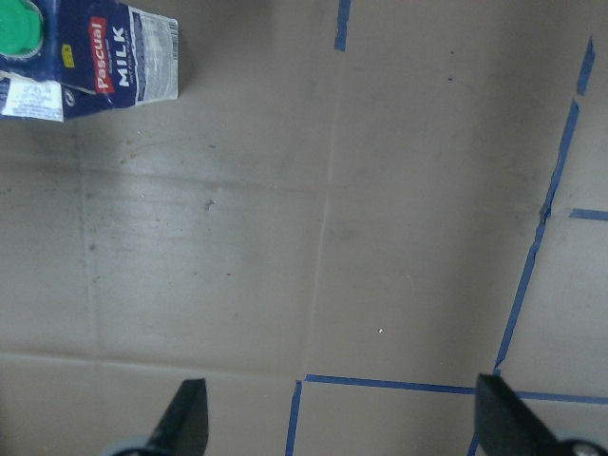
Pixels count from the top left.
How much does the wrist need to advance for the fingertips to be even with the green cap?
[a] 0.319 m
[b] 0.087 m
[c] 0.134 m
[d] 0.207 m
Answer: b
The gripper must shift which way to line up with the green cap, left or right?
[a] left
[b] right
Answer: a
I'd like to know the vertical offset, gripper frame, from my fingers' line to the green cap.
[a] up 0.158 m
[b] down 0.158 m
Answer: a
